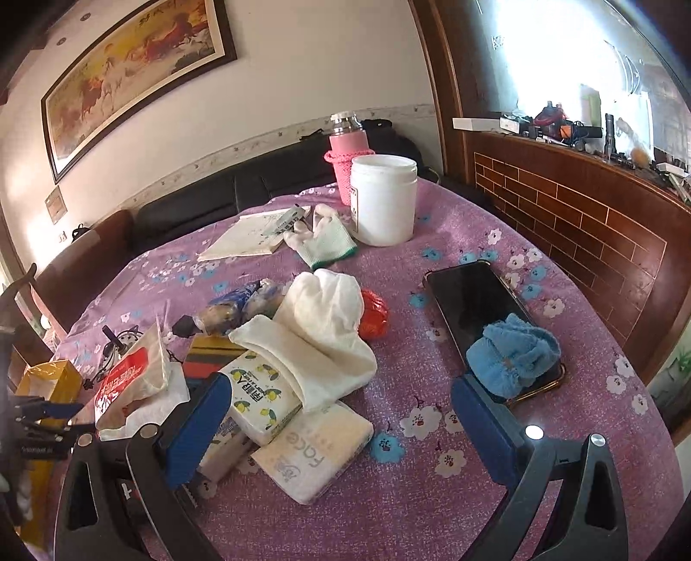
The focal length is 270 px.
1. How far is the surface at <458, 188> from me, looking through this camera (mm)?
1090 mm.
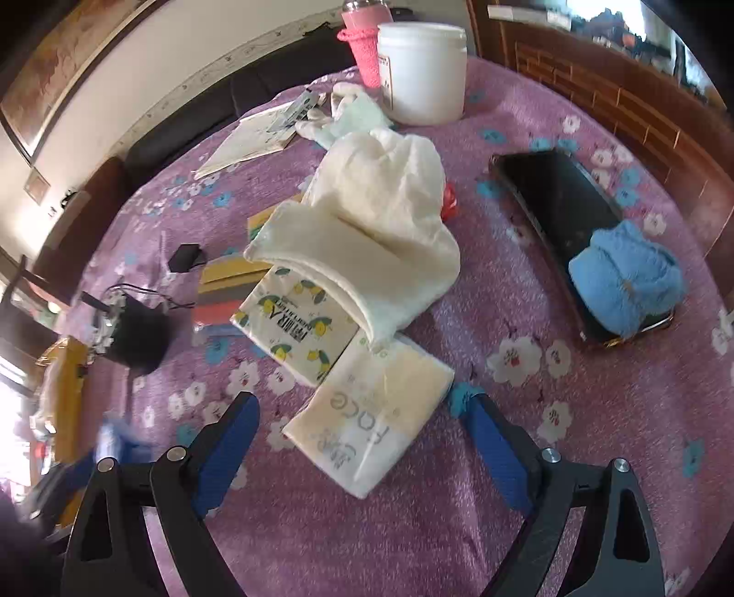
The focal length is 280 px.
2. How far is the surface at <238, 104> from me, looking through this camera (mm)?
970 mm.
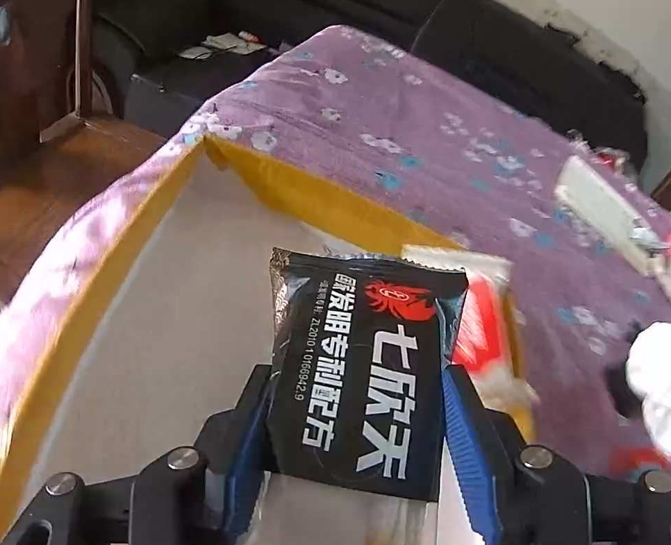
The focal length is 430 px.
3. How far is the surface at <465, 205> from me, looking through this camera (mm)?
407 mm.
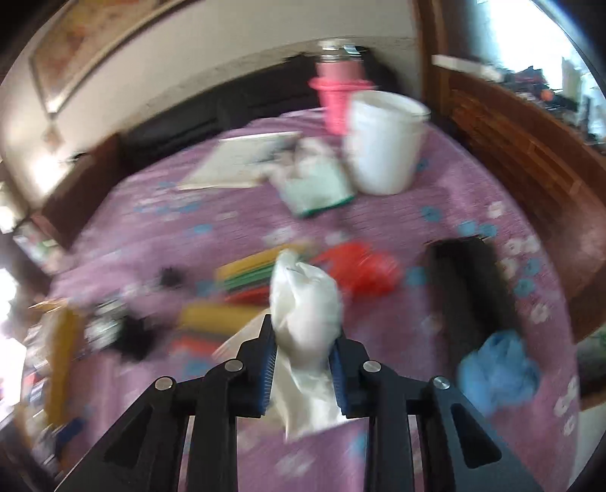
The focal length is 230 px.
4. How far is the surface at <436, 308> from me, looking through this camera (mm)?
166 mm.
